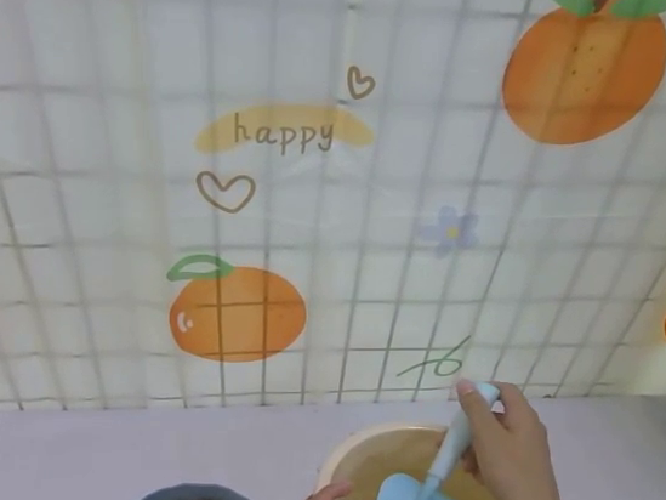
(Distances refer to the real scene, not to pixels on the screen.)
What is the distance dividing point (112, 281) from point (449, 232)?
367 mm

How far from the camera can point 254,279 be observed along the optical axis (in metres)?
0.662

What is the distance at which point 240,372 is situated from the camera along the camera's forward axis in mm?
751

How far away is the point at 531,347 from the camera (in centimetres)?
77.9

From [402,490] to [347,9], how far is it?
452mm

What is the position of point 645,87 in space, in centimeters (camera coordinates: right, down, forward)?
(28.6, -16.4, 57.1)

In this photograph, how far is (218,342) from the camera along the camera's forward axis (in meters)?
0.713

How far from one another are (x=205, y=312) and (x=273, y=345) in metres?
0.102

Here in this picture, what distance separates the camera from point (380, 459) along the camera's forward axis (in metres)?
0.577

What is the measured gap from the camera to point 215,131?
551 millimetres

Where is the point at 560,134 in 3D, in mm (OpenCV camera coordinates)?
(215, -120, 588)

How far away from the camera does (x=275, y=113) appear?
0.547 m

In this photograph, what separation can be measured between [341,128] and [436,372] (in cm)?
40.1

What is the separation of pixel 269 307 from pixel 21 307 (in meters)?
0.275

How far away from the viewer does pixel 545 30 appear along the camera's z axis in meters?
0.523

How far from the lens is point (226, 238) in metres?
0.623

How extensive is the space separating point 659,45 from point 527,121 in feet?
0.414

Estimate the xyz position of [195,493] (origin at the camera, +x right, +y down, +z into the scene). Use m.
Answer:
(-0.126, 0.246, 0.529)
